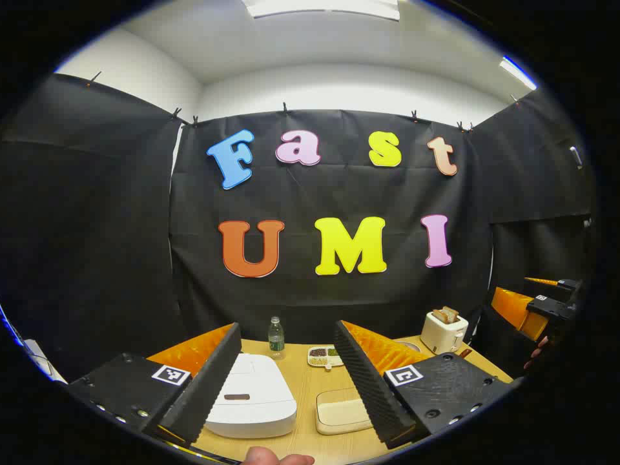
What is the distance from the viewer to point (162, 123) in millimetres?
715

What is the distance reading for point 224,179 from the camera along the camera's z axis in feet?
2.999

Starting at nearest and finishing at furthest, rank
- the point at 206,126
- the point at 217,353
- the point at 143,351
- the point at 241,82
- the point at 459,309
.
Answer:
the point at 217,353 → the point at 143,351 → the point at 459,309 → the point at 206,126 → the point at 241,82

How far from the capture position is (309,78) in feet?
4.748

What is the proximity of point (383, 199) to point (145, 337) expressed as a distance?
132.9cm

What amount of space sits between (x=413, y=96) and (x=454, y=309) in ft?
5.694

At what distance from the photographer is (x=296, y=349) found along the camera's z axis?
2.374ft

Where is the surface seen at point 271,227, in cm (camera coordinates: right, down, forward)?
(-17.3, -2.5, 91.8)

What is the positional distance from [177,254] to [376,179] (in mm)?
1045

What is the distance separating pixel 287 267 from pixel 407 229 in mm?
604

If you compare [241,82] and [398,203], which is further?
[241,82]

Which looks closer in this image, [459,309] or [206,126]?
[459,309]

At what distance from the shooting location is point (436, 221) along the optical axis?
0.889m

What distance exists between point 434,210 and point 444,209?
6.5cm

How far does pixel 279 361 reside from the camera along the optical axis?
620 millimetres

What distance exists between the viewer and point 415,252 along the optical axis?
2.952 ft

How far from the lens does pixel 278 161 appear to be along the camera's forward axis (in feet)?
3.057

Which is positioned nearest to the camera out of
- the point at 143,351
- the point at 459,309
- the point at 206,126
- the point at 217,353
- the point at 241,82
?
the point at 217,353

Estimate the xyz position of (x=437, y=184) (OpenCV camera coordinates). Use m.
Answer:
(0.674, -0.285, 0.907)

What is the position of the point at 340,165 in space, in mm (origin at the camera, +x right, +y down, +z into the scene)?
(149, -360, 927)

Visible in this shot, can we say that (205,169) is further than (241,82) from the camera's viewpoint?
No

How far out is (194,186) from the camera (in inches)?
35.30

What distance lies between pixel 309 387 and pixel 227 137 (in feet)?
4.196
